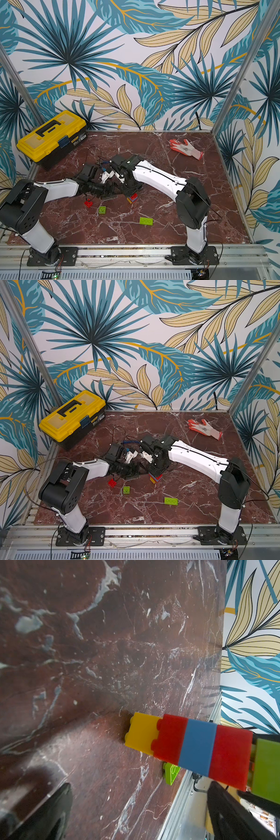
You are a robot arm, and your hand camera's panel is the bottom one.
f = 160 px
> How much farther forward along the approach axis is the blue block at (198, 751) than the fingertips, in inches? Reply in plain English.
The gripper's remaining advance to be level with the blue block at (198, 751) is 0.5 inches.
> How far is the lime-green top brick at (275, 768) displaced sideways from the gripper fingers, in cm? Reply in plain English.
The lateral move that lines the hand up with the lime-green top brick at (275, 768) is 7.9 centimetres right.
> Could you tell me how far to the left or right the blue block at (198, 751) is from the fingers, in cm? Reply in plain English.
Centering the tool tip on the blue block at (198, 751) calls for a sideways translation of 3.7 centimetres right.
